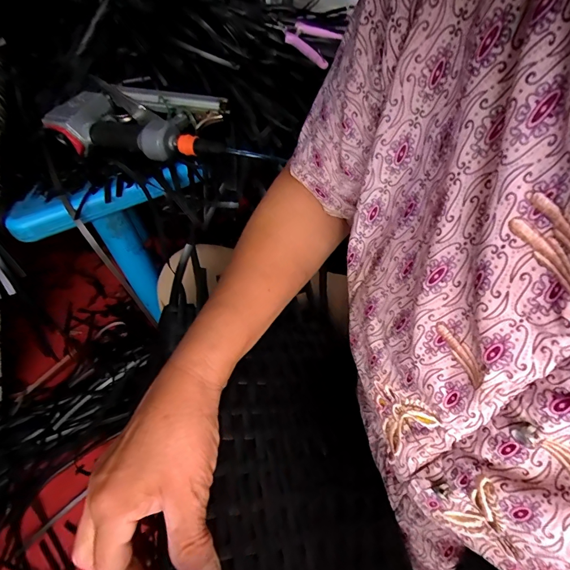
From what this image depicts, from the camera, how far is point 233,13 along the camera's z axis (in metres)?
0.587

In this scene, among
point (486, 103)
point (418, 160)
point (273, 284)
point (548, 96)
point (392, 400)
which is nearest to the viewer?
point (548, 96)

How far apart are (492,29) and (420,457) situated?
0.228 metres

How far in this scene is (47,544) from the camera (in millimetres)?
703

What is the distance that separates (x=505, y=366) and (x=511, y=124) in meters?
0.103

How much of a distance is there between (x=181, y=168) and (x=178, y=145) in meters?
0.064

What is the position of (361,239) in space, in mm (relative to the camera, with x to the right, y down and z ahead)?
(56, -33, 276)

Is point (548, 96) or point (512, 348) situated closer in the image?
point (548, 96)

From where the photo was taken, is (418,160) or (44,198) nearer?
(418,160)

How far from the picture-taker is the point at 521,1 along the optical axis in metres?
0.148

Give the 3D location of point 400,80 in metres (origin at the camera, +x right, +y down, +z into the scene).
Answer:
(0.060, -0.107, 0.198)

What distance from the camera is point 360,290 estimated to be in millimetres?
278

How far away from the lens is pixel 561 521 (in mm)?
164

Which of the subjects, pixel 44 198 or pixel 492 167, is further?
pixel 44 198

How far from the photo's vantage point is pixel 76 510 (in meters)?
0.744

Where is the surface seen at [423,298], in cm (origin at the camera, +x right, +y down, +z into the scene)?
(7.5, 0.7, 20.5)

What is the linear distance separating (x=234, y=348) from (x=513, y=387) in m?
0.169

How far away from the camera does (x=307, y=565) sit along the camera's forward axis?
0.263m

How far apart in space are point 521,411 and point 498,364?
0.024 meters

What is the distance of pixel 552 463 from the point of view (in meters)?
0.173

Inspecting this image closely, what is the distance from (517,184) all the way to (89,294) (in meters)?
1.185

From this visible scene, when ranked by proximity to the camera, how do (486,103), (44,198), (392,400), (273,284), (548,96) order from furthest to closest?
(44,198) > (273,284) > (392,400) > (486,103) > (548,96)

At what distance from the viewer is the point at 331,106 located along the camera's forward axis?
270 millimetres
